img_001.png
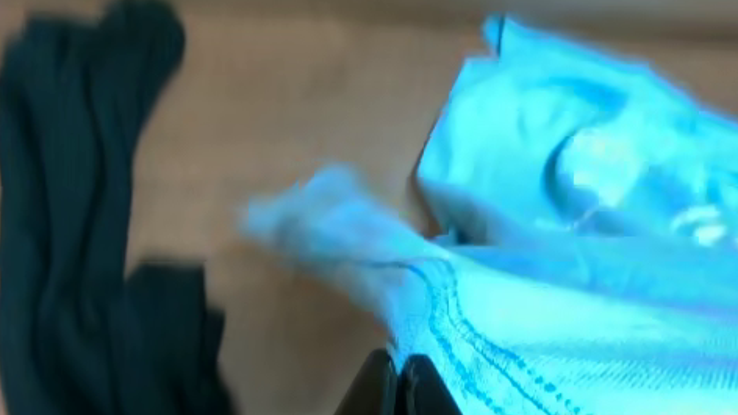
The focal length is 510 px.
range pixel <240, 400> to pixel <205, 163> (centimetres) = 20.8
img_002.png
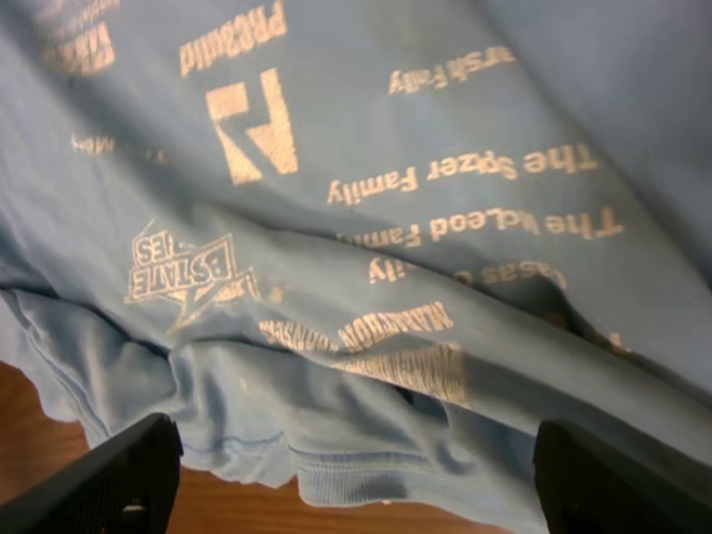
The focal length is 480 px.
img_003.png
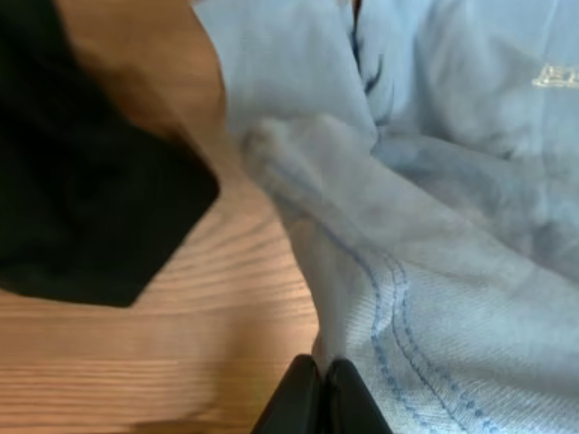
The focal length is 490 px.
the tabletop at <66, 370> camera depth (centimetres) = 37.4
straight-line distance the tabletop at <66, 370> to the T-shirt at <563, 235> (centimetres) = 35.7
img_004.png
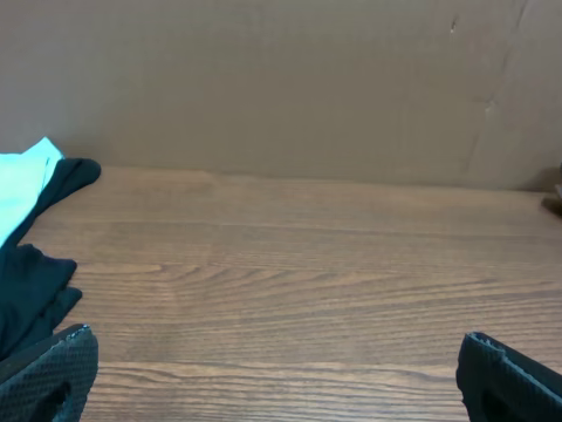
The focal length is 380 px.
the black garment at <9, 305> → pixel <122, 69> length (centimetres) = 36.0
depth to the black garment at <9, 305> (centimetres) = 29.4
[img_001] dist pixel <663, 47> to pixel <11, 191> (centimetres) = 60.9
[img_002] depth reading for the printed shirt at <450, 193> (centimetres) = 17.5
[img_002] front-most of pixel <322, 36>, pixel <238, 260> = pixel <322, 36>
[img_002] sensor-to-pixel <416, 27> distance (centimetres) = 16.5
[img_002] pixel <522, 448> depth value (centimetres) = 18.1
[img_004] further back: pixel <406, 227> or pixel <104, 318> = pixel <406, 227>
